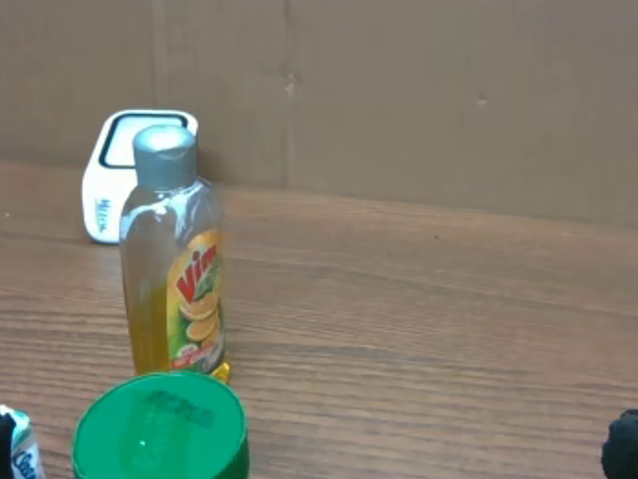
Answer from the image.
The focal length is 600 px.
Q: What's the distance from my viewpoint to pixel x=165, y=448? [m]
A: Estimated at 0.218 metres.
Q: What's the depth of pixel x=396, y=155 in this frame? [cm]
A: Close to 61.5 centimetres.
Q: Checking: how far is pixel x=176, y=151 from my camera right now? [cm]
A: Roughly 28.5 centimetres from the viewpoint.
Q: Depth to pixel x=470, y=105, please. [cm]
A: Depth: 57.7 centimetres.
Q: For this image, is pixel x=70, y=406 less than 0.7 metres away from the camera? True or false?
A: true
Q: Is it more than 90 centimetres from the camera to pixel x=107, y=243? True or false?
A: false
